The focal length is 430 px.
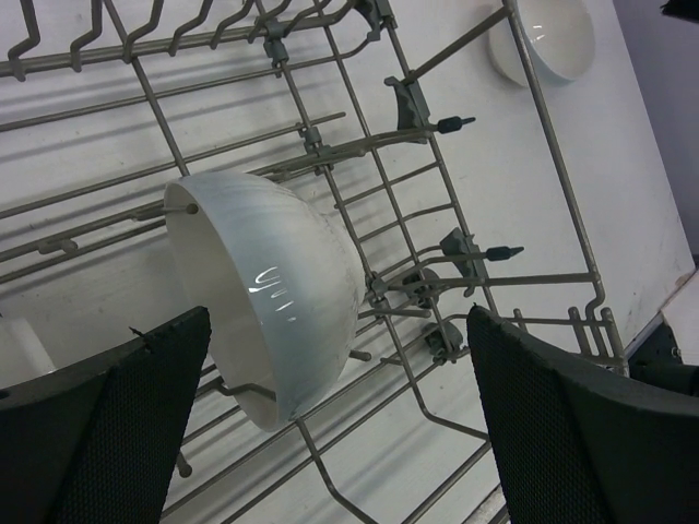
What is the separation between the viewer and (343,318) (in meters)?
0.172

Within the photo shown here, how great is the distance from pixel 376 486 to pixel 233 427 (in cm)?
12.7

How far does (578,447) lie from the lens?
79 mm

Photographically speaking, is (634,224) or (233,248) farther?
(634,224)

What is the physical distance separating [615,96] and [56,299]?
0.669 metres

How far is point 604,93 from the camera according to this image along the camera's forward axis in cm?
56.0

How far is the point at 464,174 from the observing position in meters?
0.412

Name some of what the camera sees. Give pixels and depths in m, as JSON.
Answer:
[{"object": "small white bowl", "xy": [268, 296], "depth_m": 0.145}]

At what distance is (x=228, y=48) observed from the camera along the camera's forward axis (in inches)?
11.91

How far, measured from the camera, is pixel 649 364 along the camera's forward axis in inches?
19.93

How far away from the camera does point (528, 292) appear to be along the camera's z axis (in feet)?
1.451

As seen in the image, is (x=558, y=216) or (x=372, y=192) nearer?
(x=372, y=192)

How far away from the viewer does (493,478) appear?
39.2 cm

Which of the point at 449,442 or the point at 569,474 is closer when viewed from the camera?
the point at 569,474

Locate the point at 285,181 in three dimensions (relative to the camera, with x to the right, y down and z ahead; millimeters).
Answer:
(-50, -59, 301)

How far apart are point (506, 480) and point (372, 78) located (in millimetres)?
337

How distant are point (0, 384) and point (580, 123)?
603 mm

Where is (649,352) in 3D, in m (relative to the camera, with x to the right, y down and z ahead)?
(0.378, 0.112, 0.543)
